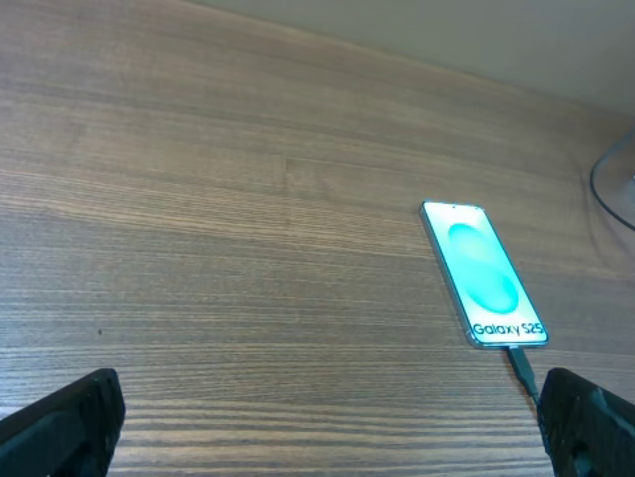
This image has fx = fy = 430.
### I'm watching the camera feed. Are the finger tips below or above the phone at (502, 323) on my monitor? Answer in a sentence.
In the picture, the finger tips are below the phone at (502, 323).

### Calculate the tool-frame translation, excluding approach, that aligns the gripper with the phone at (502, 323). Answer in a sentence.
In the end effector's frame, pointing the fingers straight at the phone at (502, 323) calls for a shift of 12.8 centimetres to the right and 12.9 centimetres down.

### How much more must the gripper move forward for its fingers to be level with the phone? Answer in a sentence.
Projected onto the approach axis, the distance from the fingertips to the phone comes to 19.3 centimetres.

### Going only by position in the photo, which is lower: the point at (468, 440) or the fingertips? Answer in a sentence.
The point at (468, 440) is lower in the photo.

